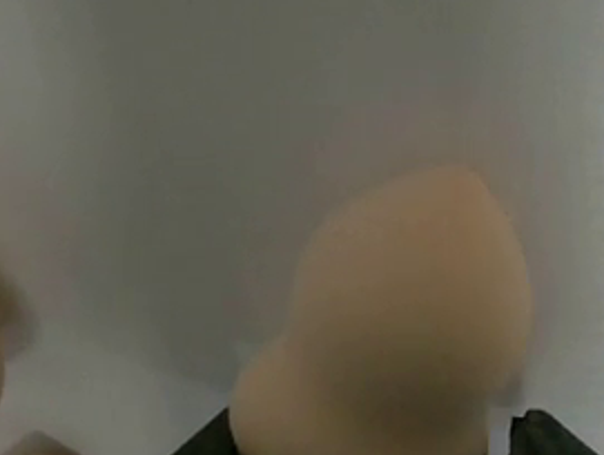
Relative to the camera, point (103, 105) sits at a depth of 13.0 cm.
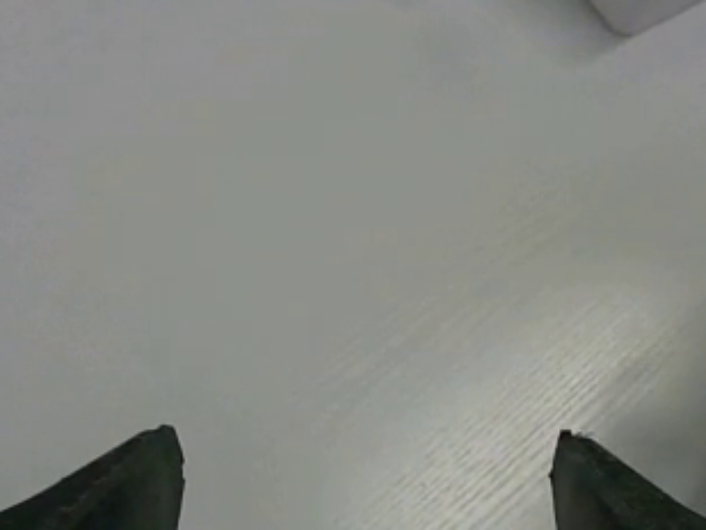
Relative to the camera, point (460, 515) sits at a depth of 37.5 cm.
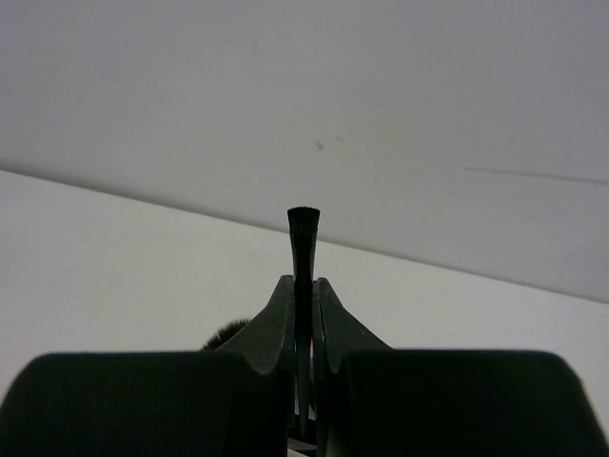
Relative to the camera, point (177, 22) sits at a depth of 31.1 cm.
